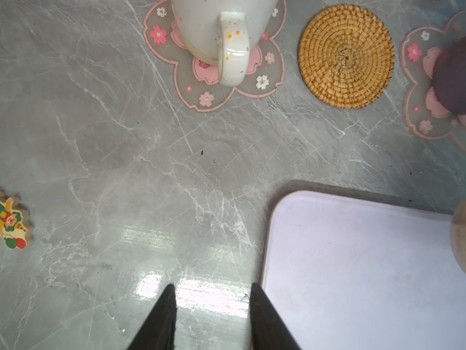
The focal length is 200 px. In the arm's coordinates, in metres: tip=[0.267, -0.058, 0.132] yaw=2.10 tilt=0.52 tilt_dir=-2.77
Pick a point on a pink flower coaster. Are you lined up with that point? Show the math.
Pink flower coaster: pixel (203, 94)
Spot straight below the gripper: (204, 236)
Gap right in the picture ≈ -0.001 m
Gap up in the picture ≈ 0.141 m
Picture right, in the arm's axes = (cos(yaw), sin(yaw)) = (cos(2.10), sin(2.10)) = (-0.505, 0.863)
Picture up, in the arm's axes = (-sin(yaw), cos(yaw)) = (-0.863, -0.505)
Move = gap right × picture right + gap up × picture up = -0.001 × (-0.505, 0.863) + 0.141 × (-0.863, -0.505) = (-0.121, -0.072) m
New position = tip + move = (0.267, -0.058) + (-0.121, -0.072) = (0.146, -0.130) m
Distance to move = √((-0.121)² + (-0.072)²) = 0.141 m
Lined up (within 0.02 m)? 0.141 ≥ 0.02, so no
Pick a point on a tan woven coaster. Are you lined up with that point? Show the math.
Tan woven coaster: pixel (347, 51)
Spot straight below the gripper: (204, 236)
Gap right in the picture ≈ 0.156 m
Gap up in the picture ≈ 0.188 m
Picture right, in the arm's axes = (cos(yaw), sin(yaw)) = (cos(2.10), sin(2.10)) = (-0.505, 0.863)
Picture up, in the arm's axes = (-sin(yaw), cos(yaw)) = (-0.863, -0.505)
Move = gap right × picture right + gap up × picture up = 0.156 × (-0.505, 0.863) + 0.188 × (-0.863, -0.505) = (-0.241, 0.040) m
New position = tip + move = (0.267, -0.058) + (-0.241, 0.040) = (0.026, -0.018) m
Distance to move = √((-0.241)² + 0.040²) = 0.244 m
Lined up (within 0.02 m)? 0.244 ≥ 0.02, so no
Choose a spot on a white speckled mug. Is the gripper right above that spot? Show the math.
White speckled mug: pixel (221, 27)
Spot straight below the gripper: (204, 236)
Gap right in the picture ≈ 0.008 m
Gap up in the picture ≈ 0.145 m
Picture right, in the arm's axes = (cos(yaw), sin(yaw)) = (cos(2.10), sin(2.10)) = (-0.505, 0.863)
Picture up, in the arm's axes = (-sin(yaw), cos(yaw)) = (-0.863, -0.505)
Move = gap right × picture right + gap up × picture up = 0.008 × (-0.505, 0.863) + 0.145 × (-0.863, -0.505) = (-0.129, -0.066) m
New position = tip + move = (0.267, -0.058) + (-0.129, -0.066) = (0.138, -0.124) m
Distance to move = √((-0.129)² + (-0.066)²) = 0.145 m
Lined up (within 0.02 m)? 0.145 ≥ 0.02, so no
